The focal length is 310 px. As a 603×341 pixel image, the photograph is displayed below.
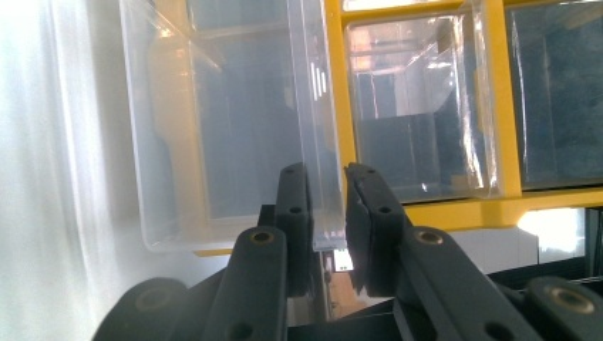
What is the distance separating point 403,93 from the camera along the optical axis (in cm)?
19.9

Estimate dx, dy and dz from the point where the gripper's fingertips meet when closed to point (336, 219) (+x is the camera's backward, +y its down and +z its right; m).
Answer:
(0.017, 0.009, 0.002)

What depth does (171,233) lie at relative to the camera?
169mm

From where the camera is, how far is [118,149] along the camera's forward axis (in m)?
0.14

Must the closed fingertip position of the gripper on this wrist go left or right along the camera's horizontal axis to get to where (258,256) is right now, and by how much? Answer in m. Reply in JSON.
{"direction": "left", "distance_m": 0.018}

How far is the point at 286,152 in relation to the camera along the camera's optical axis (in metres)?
0.17

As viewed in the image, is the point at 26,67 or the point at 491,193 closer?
the point at 26,67

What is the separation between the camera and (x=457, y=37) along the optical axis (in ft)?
0.63

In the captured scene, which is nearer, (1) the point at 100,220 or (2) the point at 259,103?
(1) the point at 100,220

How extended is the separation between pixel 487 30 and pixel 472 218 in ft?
0.36

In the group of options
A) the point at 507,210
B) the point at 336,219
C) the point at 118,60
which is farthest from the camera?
the point at 507,210

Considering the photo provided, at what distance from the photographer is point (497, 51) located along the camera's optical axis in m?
0.18

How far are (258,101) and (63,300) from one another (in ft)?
0.39

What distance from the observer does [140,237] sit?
15.2 cm

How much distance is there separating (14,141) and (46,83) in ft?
0.07

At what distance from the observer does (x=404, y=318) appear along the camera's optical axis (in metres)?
0.07

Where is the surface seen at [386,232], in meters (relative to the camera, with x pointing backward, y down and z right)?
(-0.076, 0.015, 0.021)

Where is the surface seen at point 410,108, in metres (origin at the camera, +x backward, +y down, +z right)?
(-0.200, -0.040, 0.071)

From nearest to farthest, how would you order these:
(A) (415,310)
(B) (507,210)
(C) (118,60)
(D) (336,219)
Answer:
(A) (415,310)
(D) (336,219)
(C) (118,60)
(B) (507,210)

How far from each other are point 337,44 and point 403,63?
4.6 cm

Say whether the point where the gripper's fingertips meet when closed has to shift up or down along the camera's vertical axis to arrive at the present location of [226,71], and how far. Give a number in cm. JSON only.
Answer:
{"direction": "up", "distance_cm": 5.9}

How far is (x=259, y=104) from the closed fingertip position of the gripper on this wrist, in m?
0.07

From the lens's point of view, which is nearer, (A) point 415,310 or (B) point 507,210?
(A) point 415,310

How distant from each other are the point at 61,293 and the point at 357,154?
15.9 centimetres

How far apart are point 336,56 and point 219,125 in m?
0.08

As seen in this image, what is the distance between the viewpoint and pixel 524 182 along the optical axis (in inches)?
7.54

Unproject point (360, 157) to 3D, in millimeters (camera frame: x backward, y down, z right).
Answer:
(-198, -8, 38)
